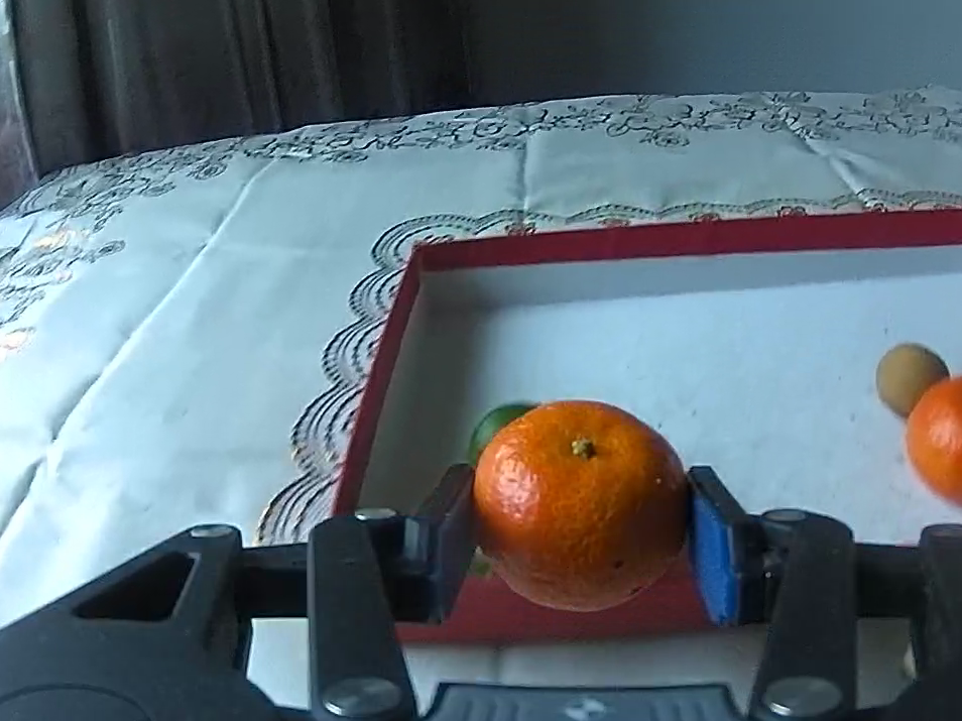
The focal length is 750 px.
| the big orange mandarin near 580,489 real width | 3.9 centimetres. |
| distance between the red-rimmed white tray near 742,335 and the big orange mandarin near 580,489 | 19.8 centimetres. |
| the red-rimmed white tray near 742,335 vs the big orange mandarin near 580,489 closest | The big orange mandarin. |
